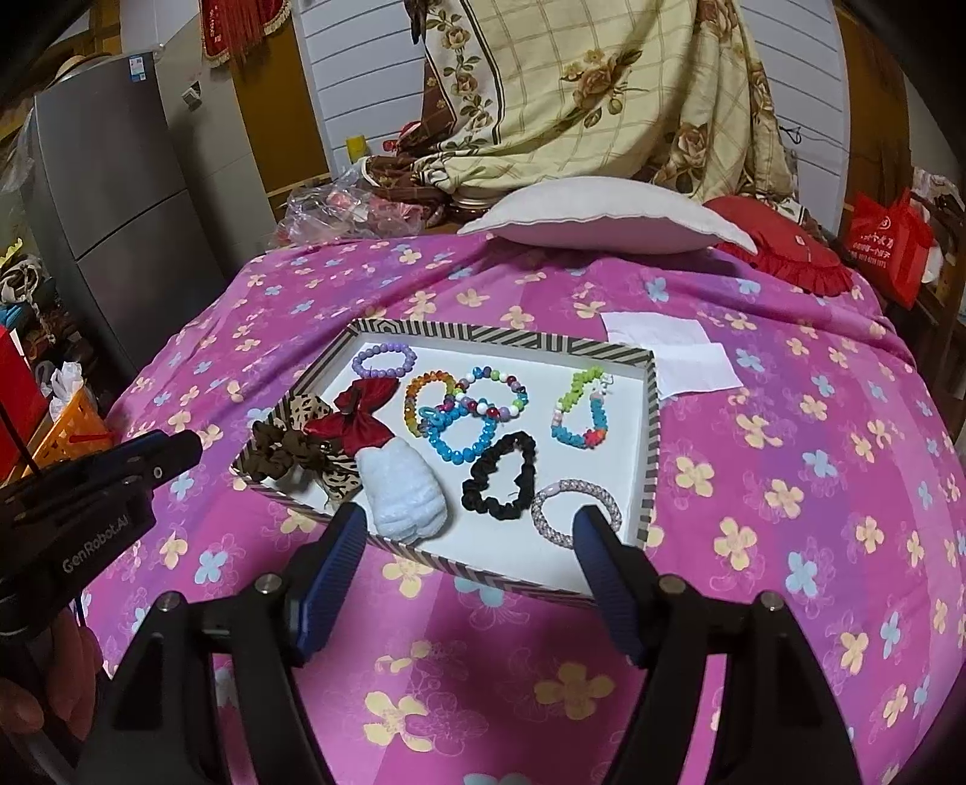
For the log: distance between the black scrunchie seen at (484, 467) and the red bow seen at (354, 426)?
Approximately 11.8 cm
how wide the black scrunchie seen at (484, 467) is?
Approximately 4.8 cm
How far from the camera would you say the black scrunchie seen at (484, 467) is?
Approximately 27.7 cm
